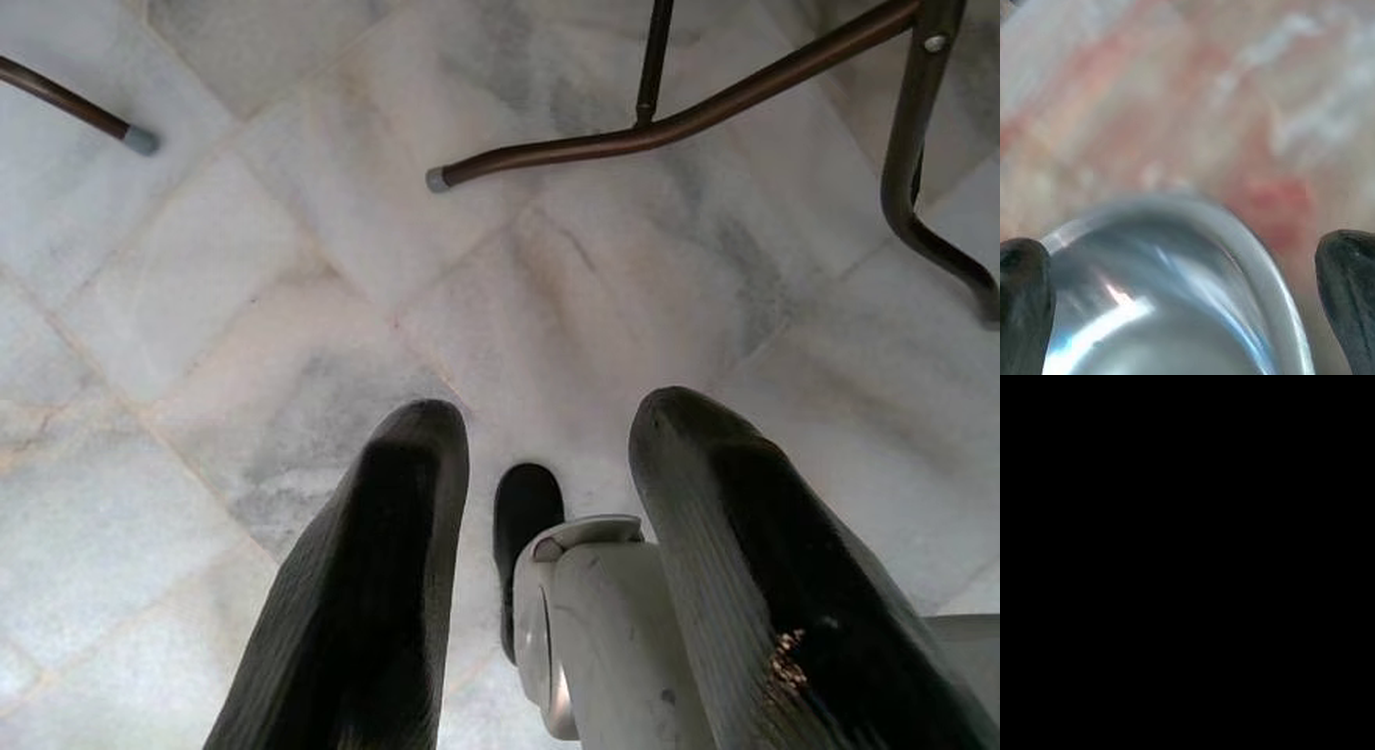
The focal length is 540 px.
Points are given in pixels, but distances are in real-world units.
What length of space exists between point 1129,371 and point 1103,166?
15.4cm

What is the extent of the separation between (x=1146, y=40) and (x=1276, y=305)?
11.79 inches

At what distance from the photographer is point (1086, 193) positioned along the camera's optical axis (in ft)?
1.012

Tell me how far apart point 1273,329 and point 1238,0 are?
24.8 centimetres

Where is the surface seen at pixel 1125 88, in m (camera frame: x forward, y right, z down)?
(0.362, -0.043, -0.067)

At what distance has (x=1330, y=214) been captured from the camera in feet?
0.607

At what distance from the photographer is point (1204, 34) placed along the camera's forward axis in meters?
0.330

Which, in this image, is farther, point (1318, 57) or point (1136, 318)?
point (1318, 57)

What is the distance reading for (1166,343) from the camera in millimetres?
182

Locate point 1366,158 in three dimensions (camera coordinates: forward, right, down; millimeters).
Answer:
(190, 61, -10)

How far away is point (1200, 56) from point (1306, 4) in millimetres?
68

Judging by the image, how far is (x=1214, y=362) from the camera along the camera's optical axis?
16.6cm

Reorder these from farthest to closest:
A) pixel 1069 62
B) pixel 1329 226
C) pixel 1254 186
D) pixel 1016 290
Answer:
1. pixel 1069 62
2. pixel 1254 186
3. pixel 1329 226
4. pixel 1016 290

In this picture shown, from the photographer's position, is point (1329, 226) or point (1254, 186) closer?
point (1329, 226)

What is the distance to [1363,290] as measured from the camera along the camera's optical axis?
0.086m

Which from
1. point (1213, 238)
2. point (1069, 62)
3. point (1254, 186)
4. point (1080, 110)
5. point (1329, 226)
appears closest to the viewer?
point (1213, 238)

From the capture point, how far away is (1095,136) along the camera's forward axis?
0.349 m

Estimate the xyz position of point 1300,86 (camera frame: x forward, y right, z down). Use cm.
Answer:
(23.7, 4.8, -4.3)

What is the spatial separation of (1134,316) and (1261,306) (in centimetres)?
7.7

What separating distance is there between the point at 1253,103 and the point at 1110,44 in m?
0.218

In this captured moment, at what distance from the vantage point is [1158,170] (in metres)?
0.271

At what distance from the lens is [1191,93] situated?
0.295 m

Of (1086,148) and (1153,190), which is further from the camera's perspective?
(1086,148)
